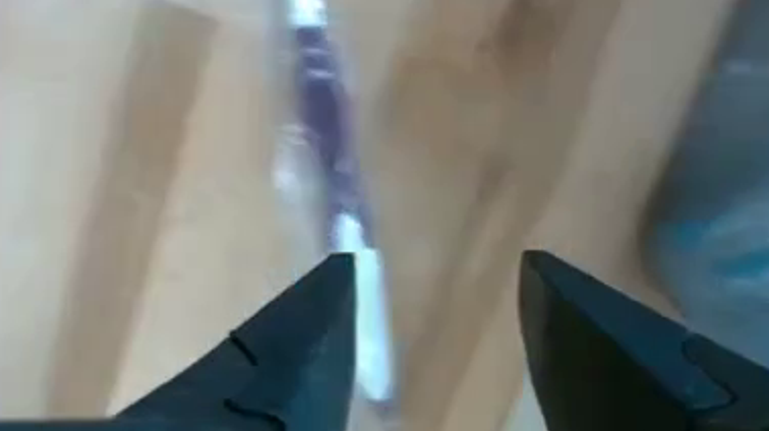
(1) What's the remaining forward stroke to the pale toothbrush @ (312, 78)? Give it in millimeters.
Solution: Something like 74 millimeters.
(2) What planar nudge makes the fingers point straight at the pale toothbrush @ (312, 78)? Give it in millimeters.
Solution: The move is 31 millimeters left and 18 millimeters up.
